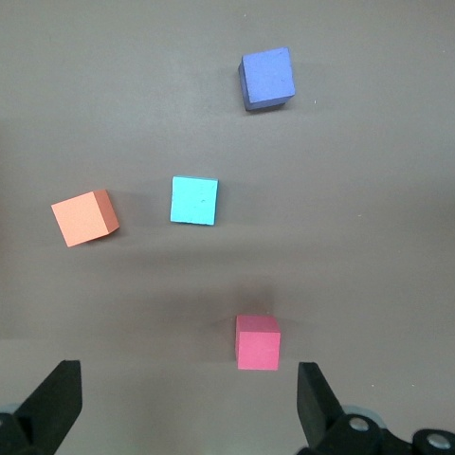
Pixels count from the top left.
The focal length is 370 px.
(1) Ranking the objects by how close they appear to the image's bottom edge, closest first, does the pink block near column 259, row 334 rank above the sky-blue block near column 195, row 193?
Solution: yes
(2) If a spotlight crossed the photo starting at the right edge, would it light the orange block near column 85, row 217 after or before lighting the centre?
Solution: after
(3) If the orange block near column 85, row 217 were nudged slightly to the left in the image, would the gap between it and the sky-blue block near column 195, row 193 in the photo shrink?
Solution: no
